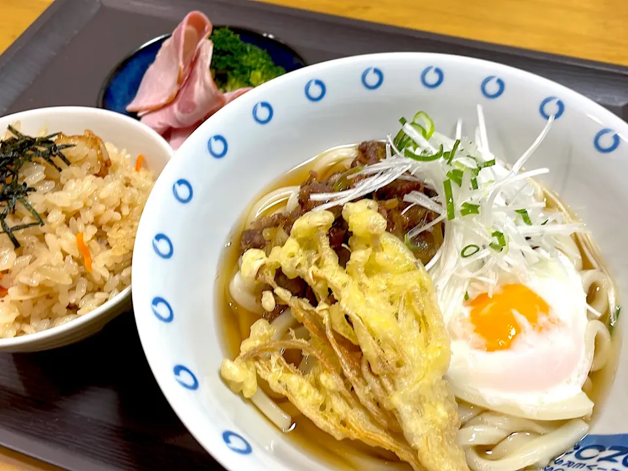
Of the sliced beef located at (341, 227) and the green herb garnish located at (239, 62), which has the smaller depth?
Weighing the sliced beef located at (341, 227) against the green herb garnish located at (239, 62) for camera distance, the nearer is the sliced beef.
Who is nearer to the camera, the sliced ham located at (181, 84) or the shredded white leek?
From the camera's viewpoint, the closer of the sliced ham located at (181, 84) and the shredded white leek is the shredded white leek.
the small dark blue plate further from lens than the point at (381, 99)
Yes
Estimate, in the real 3D scene, the distance from the sliced beef located at (341, 227) to the sliced ham located at (181, 84). [mm]
The 3D distance between the sliced beef located at (341, 227) and the sliced ham located at (181, 84) comes to 135 millimetres.
depth of the pink ham slice located at (172, 65)
[mm]
The range from the camera to the pink ham slice located at (172, 65) is 363 millimetres.
How far would I have to move to get from the green herb garnish located at (239, 62) to the point at (523, 314) in a straight line, in mm?
The distance of the green herb garnish located at (239, 62) from the point at (523, 314) is about 193 millimetres.
